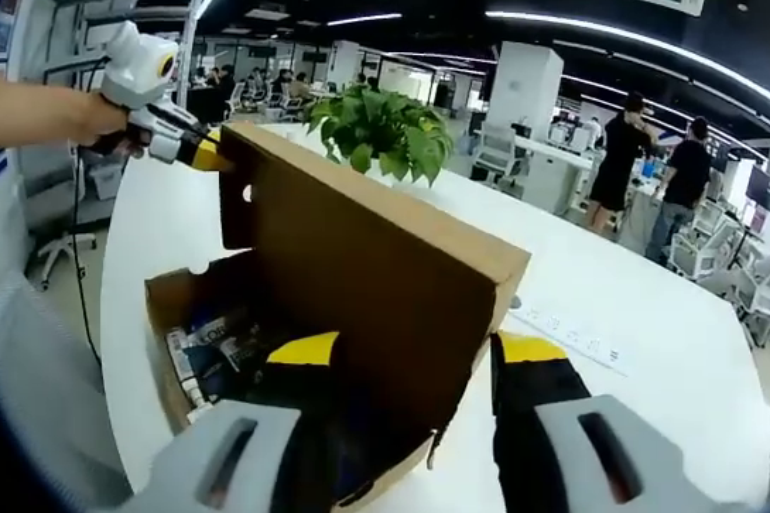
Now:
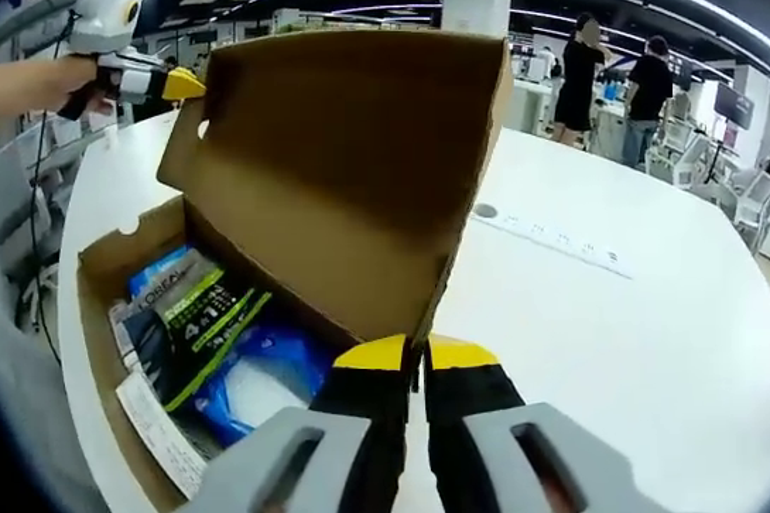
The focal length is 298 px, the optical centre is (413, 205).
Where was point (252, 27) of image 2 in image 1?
[311, 52]
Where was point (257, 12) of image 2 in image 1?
[318, 38]
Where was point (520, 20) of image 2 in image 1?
[570, 86]
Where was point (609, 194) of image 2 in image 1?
[626, 290]
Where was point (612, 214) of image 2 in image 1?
[624, 312]
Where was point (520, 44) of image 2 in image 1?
[567, 111]
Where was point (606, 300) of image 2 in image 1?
[598, 393]
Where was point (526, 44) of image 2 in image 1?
[573, 111]
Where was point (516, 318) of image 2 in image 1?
hidden
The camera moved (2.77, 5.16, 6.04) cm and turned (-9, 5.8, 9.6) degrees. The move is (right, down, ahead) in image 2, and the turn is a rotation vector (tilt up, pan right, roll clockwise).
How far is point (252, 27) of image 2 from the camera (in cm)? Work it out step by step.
In image 1: (311, 52)
Lens distortion: too large to triangulate
Estimated depth: about 522.4 cm
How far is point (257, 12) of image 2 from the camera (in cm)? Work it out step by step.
In image 1: (318, 38)
Lens distortion: too large to triangulate
Estimated depth: about 508.1 cm
